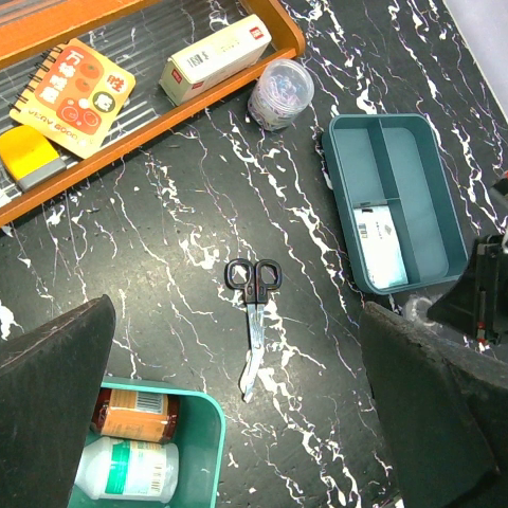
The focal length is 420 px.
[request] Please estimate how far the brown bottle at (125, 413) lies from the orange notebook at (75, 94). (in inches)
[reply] Approximately 11.6 inches
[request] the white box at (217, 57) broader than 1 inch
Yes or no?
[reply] Yes
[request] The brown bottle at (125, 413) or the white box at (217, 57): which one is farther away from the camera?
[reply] The white box
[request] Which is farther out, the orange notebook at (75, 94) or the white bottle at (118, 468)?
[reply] The orange notebook
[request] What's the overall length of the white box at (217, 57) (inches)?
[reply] Approximately 4.9 inches
